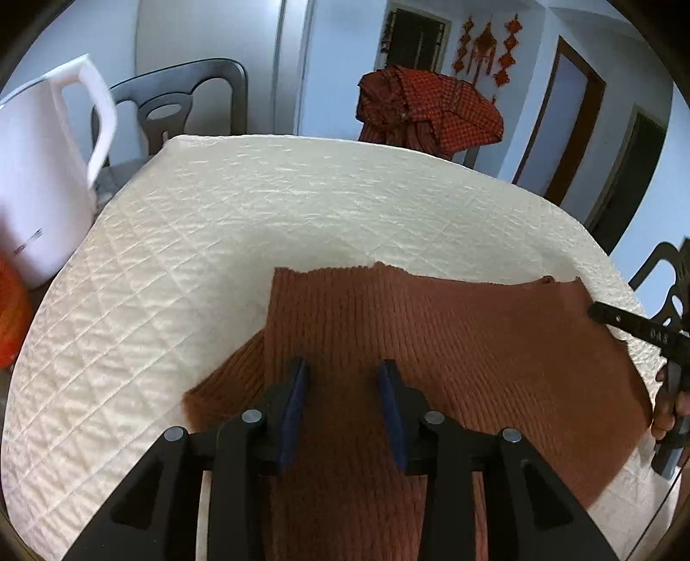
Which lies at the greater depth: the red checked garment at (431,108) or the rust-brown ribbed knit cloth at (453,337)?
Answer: the red checked garment
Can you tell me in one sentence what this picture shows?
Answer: A two-jawed gripper reaches toward a rust-brown ribbed knit garment on a cream quilted table, with a white pitcher, dark chairs and a red checked cloth around it, and a hand holding a second dark tool at the right.
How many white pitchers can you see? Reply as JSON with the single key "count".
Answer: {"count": 1}
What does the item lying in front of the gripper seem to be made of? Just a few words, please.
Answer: Ribbed knit fabric
